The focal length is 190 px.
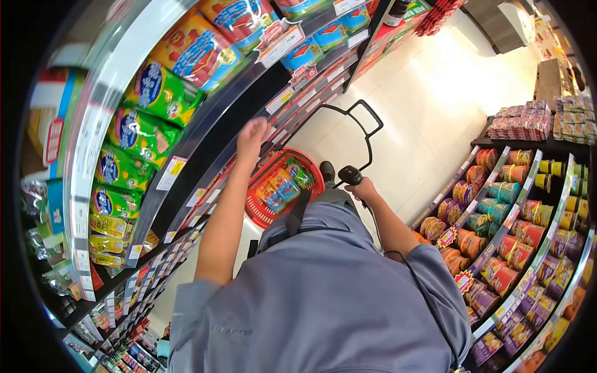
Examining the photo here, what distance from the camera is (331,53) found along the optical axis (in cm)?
49.1

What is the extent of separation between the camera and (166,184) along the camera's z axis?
333 mm

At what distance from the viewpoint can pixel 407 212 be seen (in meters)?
1.265

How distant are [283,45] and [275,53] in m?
0.020

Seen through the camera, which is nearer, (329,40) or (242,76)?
(242,76)

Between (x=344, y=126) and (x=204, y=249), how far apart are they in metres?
1.144

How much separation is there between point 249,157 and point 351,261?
1.022 feet

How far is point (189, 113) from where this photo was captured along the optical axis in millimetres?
276

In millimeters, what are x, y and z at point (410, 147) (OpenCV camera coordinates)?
(797, -312, 1374)

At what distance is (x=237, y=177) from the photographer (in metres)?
0.397

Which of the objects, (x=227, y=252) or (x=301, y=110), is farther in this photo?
(x=301, y=110)

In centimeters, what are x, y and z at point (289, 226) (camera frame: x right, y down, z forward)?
(-4.6, 8.6, 39.3)

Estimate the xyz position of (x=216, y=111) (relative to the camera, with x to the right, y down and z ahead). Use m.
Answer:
(-0.179, -0.139, 0.305)

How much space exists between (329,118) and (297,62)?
0.812m

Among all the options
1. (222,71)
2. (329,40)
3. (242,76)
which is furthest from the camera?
(329,40)

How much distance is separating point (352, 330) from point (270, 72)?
25.20 inches

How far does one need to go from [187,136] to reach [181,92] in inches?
3.64

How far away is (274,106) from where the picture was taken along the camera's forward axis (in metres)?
0.534

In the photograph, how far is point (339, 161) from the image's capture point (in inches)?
51.52

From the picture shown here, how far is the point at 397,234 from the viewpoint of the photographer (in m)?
0.416

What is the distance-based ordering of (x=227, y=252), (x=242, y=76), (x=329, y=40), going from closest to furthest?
(x=242, y=76), (x=227, y=252), (x=329, y=40)

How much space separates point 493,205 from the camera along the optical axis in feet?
2.402
